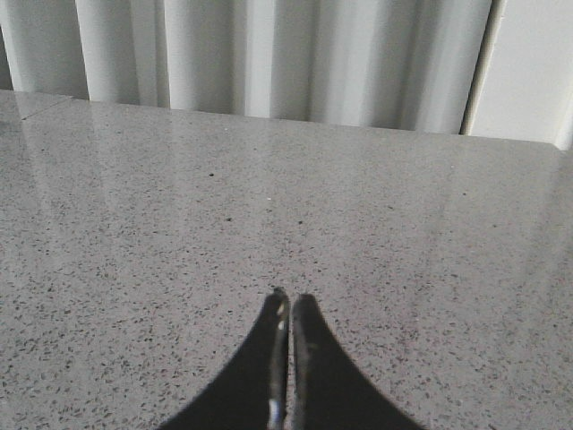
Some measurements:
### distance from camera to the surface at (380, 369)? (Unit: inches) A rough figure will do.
Depth: 9 inches.

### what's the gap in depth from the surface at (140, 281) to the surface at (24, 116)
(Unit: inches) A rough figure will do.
11 inches.

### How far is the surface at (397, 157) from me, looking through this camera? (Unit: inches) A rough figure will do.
20 inches from the camera.

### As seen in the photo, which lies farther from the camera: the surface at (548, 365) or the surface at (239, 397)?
The farther one is the surface at (548, 365).

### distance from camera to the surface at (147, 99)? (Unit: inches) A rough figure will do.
It's 26 inches away.

